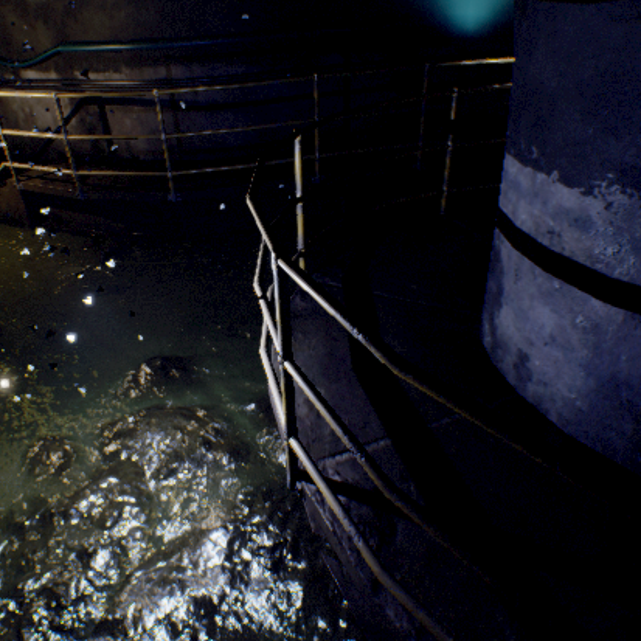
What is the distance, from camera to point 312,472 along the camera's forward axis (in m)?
2.28

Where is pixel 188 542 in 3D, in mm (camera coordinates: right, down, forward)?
(-805, 1295, 3078)

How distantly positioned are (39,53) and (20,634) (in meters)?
7.54

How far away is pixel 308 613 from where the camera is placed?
2883 millimetres

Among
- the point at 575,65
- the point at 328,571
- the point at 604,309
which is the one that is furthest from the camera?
the point at 328,571

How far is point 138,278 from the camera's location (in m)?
6.14

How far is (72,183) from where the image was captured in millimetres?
6299

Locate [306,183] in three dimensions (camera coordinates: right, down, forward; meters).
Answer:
(-0.20, -1.81, 6.35)

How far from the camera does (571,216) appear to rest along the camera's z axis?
2.35 m

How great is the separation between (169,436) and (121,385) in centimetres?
97

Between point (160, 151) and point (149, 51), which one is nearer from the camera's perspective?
point (149, 51)

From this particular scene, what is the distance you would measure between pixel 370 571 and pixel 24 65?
327 inches

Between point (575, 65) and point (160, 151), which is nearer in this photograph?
point (575, 65)

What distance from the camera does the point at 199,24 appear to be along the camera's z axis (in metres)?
5.93

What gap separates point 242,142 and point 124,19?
226 centimetres

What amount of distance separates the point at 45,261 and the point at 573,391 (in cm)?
650

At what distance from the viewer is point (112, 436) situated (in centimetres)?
371

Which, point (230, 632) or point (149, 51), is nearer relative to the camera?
point (230, 632)

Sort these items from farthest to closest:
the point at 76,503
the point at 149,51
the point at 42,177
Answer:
the point at 42,177, the point at 149,51, the point at 76,503

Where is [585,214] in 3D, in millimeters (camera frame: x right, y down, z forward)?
(1151, -482, 2289)

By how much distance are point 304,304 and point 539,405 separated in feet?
5.51

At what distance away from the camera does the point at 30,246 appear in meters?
6.96

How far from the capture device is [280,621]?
287 centimetres
